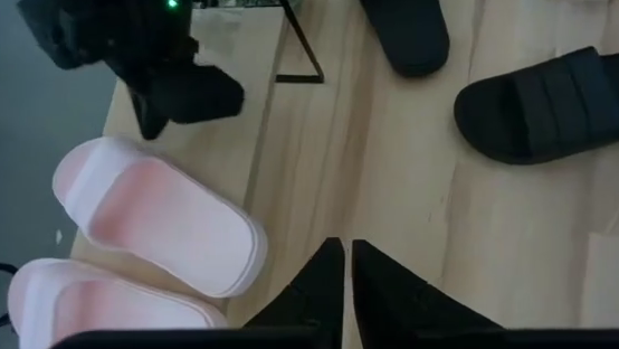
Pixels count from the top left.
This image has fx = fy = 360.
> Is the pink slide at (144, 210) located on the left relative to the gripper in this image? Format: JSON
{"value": true}
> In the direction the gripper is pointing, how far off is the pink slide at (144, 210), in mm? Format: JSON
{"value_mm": 207}
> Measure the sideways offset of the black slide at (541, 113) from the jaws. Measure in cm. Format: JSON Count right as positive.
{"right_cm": 21.9}
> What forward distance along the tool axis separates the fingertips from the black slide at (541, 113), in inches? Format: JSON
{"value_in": 10.8}
